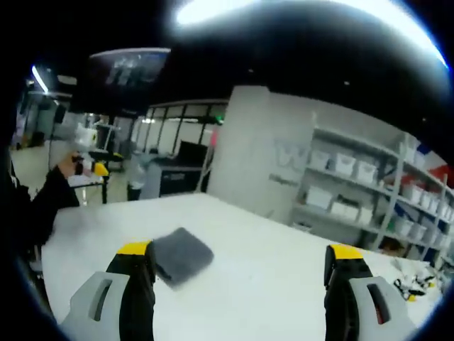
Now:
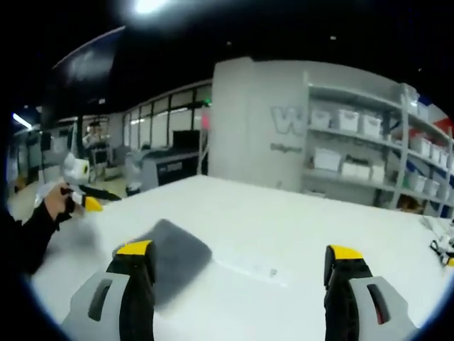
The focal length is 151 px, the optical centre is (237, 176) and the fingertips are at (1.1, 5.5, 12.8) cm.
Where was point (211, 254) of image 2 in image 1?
[213, 257]
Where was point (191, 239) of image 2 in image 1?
[201, 244]
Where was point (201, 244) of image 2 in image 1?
[206, 248]
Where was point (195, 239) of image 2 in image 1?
[203, 244]
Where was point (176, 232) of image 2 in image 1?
[189, 236]
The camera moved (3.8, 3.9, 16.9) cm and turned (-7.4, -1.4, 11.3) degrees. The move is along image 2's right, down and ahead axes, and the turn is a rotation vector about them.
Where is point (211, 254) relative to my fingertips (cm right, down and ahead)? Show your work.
In image 1: (213, 257)
Lens distortion: large, but it has little effect on this depth
Without the rotation = (213, 257) rotated by (7.4, 1.4, -11.3) degrees = (232, 236)
Parallax in x = 232 - 211 = 21 px
Pixels from centre = 232 - 237 = -5 px
Depth = (focal length * move right - pixels from centre * move ahead) / parallax = (151 * 3.8 - (-5) * 16.9) / 21 = (573.8 - (-84.5)) / 21 = 658.3 / 21 = 31.3 cm
Right of the camera ~ -5.9 cm
Down from the camera ~ 18.1 cm
From the fingertips = (right, down, depth) - fingertips = (-5.9, 18.1, 31.3) - (1.1, 5.5, 12.8) = (-7.0, 12.6, 18.5) cm
If I closed now, would that point be between the fingertips? no
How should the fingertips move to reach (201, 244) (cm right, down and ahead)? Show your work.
In image 1: (206, 248)
Lens distortion: too large to triangulate
Estimated depth ~ 30.8 cm
Right of the camera ~ -8.1 cm
Down from the camera ~ 15.3 cm
From the fingertips = (right, down, depth) - fingertips = (-8.1, 15.3, 30.8) - (1.1, 5.5, 12.8) = (-9.2, 9.8, 18.0) cm
If I closed now, would that point be between the fingertips? no
